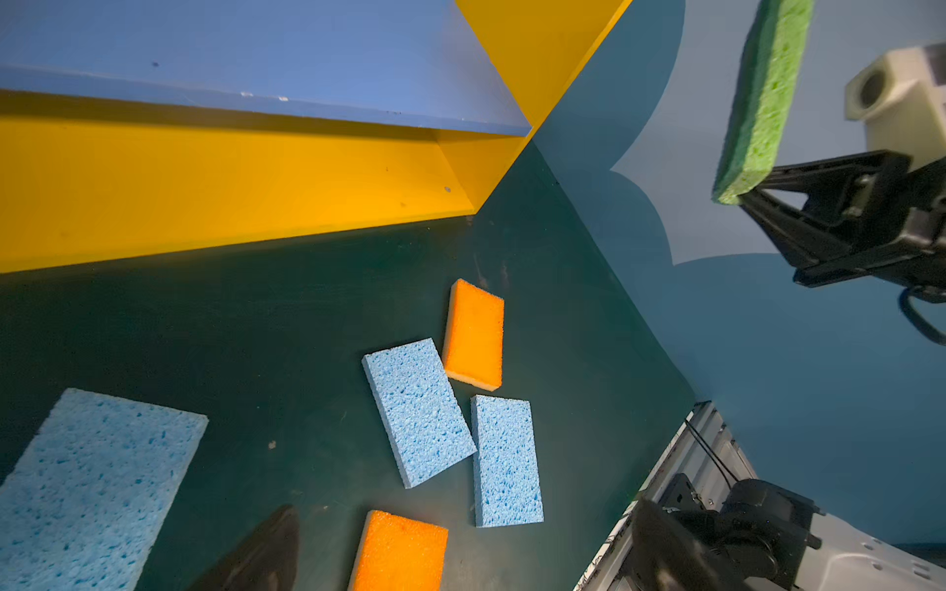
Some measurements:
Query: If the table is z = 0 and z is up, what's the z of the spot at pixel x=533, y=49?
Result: Around 18.8 cm.
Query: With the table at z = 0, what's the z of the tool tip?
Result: Around 21.8 cm.
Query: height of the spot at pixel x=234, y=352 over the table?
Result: Around 0.0 cm.
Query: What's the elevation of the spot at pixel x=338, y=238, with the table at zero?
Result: Around 0.0 cm.
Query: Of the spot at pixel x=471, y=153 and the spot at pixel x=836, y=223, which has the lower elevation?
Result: The spot at pixel x=471, y=153.
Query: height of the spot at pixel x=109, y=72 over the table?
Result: Around 14.2 cm.
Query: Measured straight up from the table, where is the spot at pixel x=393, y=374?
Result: Around 1.6 cm.
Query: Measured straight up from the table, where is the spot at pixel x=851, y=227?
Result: Around 29.6 cm.
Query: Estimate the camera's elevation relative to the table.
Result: Around 31.1 cm.
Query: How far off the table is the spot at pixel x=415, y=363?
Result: Around 1.6 cm.
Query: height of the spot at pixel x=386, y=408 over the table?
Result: Around 1.6 cm.
